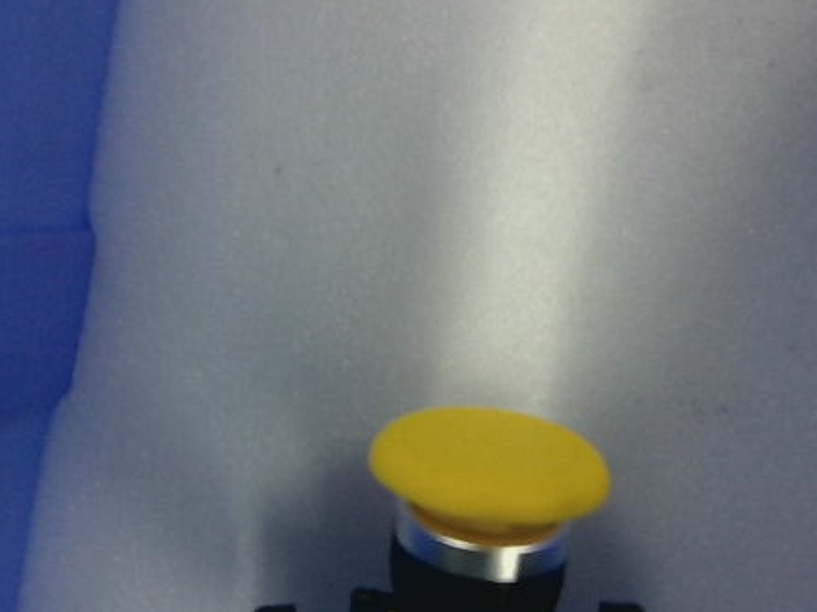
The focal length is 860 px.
> Sanity check: how long is the yellow button @ (487, 470) really?
A. 45 mm
B. 22 mm
A
> What's the camera depth reading for the yellow button @ (487, 470)?
A. 151 mm
B. 92 mm
C. 403 mm
D. 247 mm
A
